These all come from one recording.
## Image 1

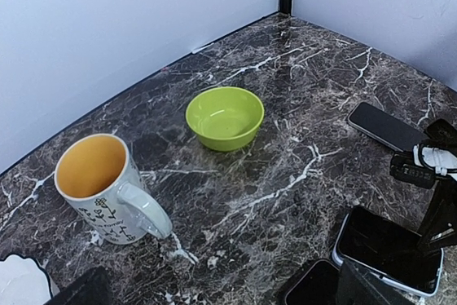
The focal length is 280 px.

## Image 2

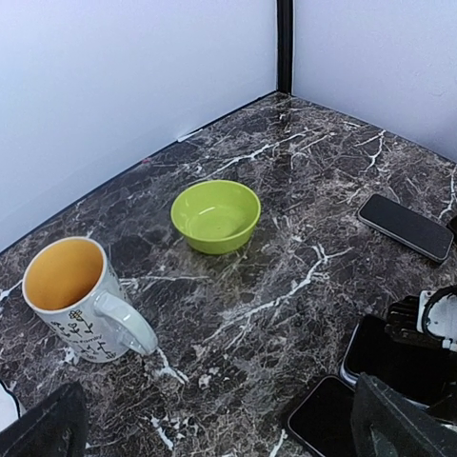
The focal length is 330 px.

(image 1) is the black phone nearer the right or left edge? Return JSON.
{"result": "right"}

